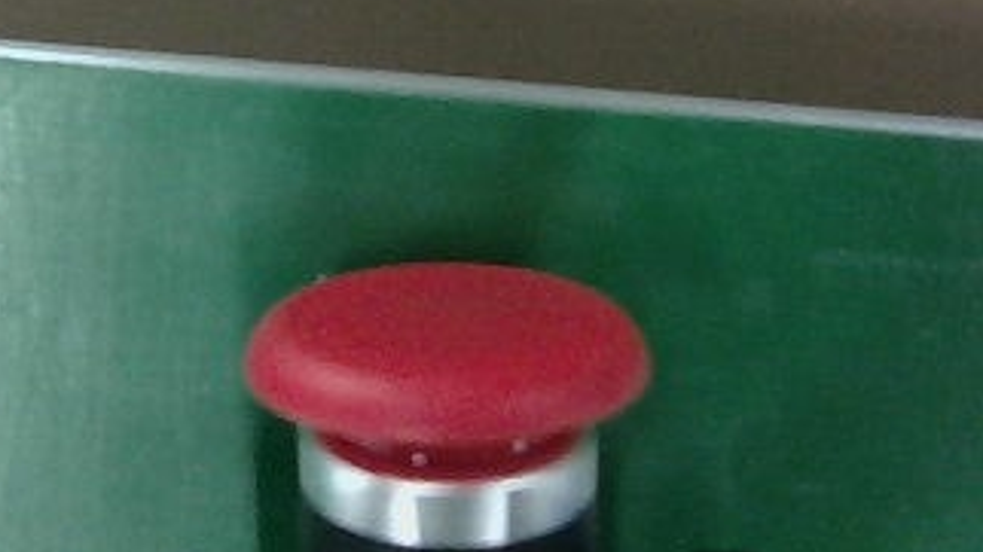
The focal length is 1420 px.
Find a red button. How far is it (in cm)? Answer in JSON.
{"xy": [422, 367], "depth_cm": 13.8}
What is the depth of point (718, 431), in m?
0.160
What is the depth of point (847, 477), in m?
0.161
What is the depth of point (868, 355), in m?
0.159
